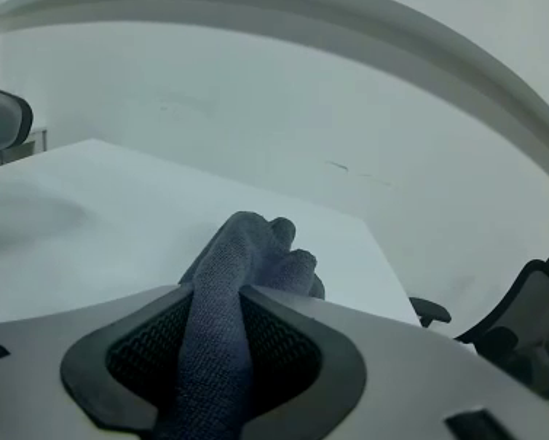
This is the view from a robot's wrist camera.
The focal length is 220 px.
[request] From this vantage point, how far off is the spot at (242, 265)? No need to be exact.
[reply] 11 centimetres
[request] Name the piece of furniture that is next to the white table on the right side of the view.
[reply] a black office chair
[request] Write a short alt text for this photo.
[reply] Gripper with grey-blue fabric over a white table
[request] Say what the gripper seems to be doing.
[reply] holding a dark grey-blue knitted fabric item
